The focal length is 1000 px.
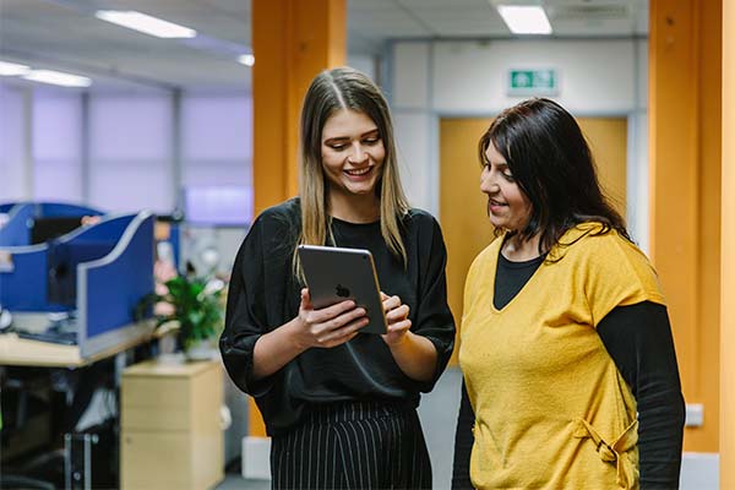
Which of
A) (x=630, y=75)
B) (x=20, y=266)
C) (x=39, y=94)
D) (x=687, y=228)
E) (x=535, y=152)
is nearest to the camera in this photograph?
(x=535, y=152)

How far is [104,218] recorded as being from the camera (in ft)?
16.1

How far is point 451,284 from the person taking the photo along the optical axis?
1.63 metres

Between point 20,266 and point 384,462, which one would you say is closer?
point 384,462

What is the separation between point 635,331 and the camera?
4.02 feet

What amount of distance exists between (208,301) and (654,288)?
2850 mm

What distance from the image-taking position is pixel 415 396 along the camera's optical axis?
1543 mm

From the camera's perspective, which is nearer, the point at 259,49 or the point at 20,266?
the point at 259,49

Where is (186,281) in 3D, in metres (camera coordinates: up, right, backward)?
(-0.14, -0.70, -3.89)

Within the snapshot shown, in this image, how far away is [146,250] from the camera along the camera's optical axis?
4.16 meters

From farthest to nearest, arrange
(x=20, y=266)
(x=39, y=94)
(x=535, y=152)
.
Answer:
(x=39, y=94) → (x=20, y=266) → (x=535, y=152)

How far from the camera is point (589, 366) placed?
1.27m

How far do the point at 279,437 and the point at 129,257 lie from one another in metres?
2.56

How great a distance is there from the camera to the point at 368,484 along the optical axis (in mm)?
1509

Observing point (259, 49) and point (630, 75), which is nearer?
point (259, 49)

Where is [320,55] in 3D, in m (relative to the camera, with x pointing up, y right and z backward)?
(0.71, -0.18, -3.79)

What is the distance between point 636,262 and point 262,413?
616 millimetres

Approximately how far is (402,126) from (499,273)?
5.17 meters

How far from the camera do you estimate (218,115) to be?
10.3m

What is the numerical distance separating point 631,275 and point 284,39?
2.79 metres

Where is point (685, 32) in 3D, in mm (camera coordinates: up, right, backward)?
(792, 1184, -3736)

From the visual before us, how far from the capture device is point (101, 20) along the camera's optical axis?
5977mm

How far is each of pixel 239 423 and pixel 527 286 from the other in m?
3.18
